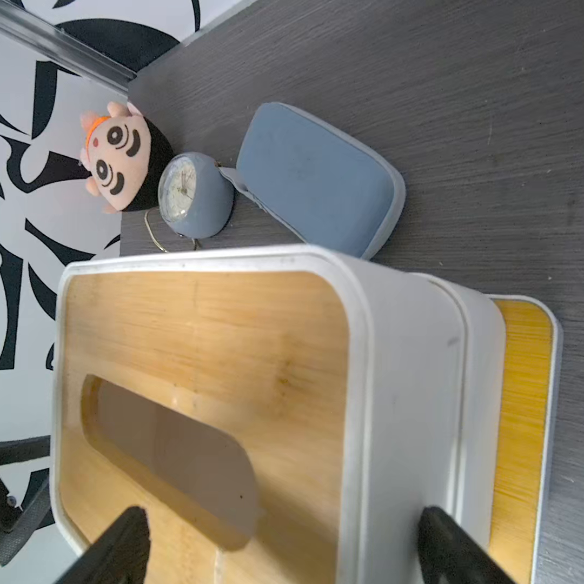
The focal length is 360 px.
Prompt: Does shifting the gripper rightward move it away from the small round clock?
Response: yes

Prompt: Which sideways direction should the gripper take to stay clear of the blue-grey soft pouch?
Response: left

